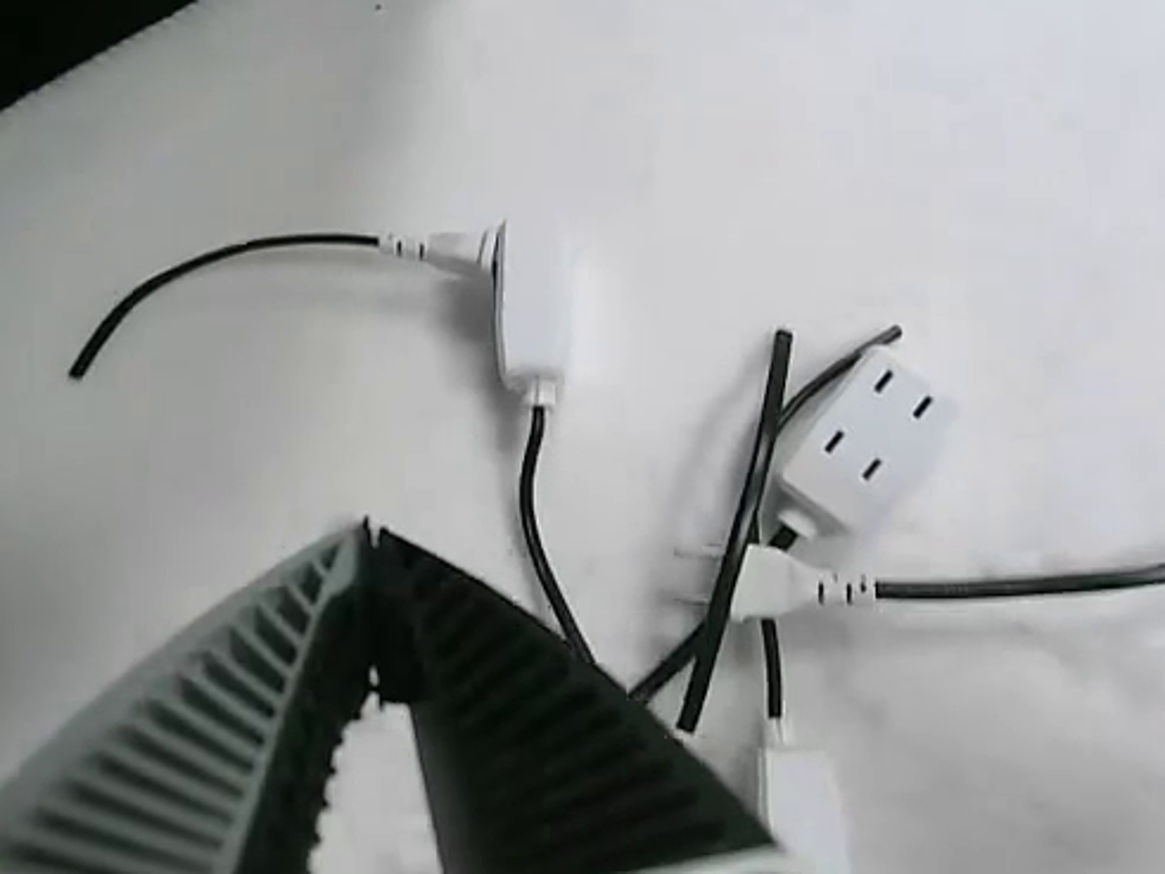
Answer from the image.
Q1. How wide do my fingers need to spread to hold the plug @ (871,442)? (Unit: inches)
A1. That'd be about 1.2 inches.

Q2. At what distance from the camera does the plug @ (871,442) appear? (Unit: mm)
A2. 294 millimetres from the camera.

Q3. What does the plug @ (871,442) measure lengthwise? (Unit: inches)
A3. Maybe 2.1 inches.

